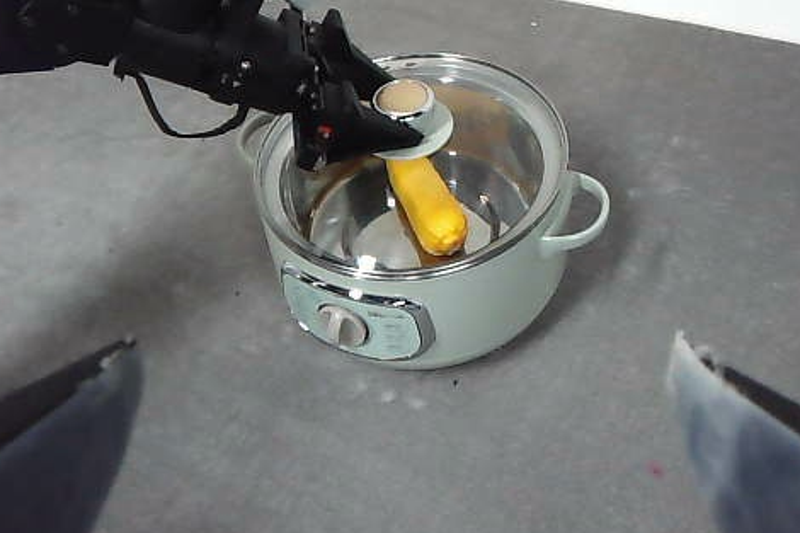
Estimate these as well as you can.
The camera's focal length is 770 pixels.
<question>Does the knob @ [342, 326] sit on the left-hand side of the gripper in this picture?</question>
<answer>yep</answer>
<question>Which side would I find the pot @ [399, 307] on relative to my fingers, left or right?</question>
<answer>left</answer>
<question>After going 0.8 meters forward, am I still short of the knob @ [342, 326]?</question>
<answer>nope</answer>
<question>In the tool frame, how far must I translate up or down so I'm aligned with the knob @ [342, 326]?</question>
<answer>down: 19.7 centimeters</answer>
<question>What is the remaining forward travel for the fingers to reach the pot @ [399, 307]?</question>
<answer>34.4 centimeters</answer>
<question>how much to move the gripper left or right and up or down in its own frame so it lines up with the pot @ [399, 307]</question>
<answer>left: 1.5 centimeters / down: 17.5 centimeters</answer>
